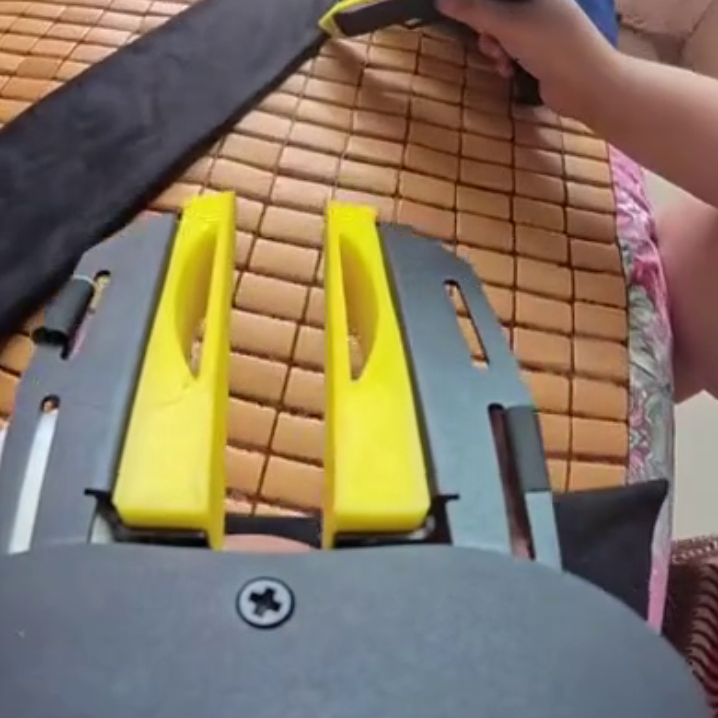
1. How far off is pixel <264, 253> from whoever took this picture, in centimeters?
30.1 centimeters
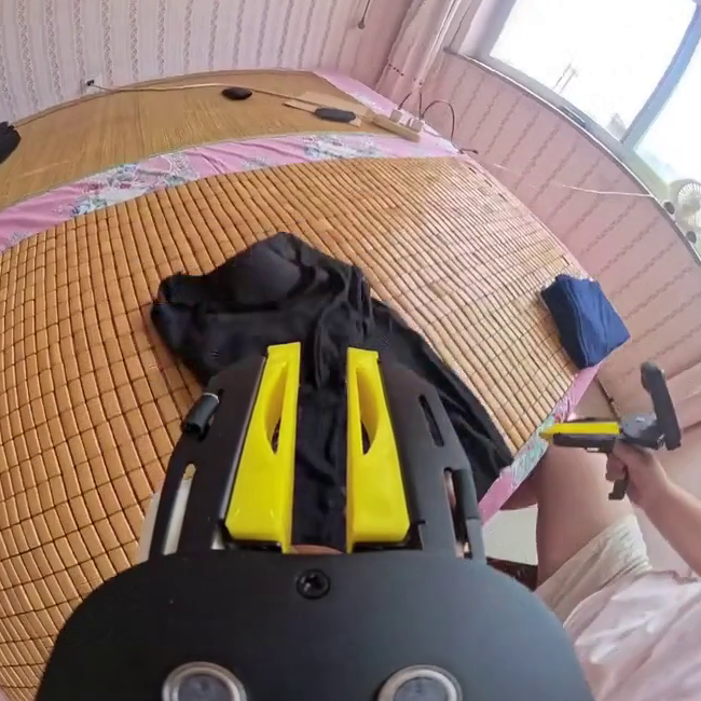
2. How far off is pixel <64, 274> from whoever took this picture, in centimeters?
39.6 centimeters
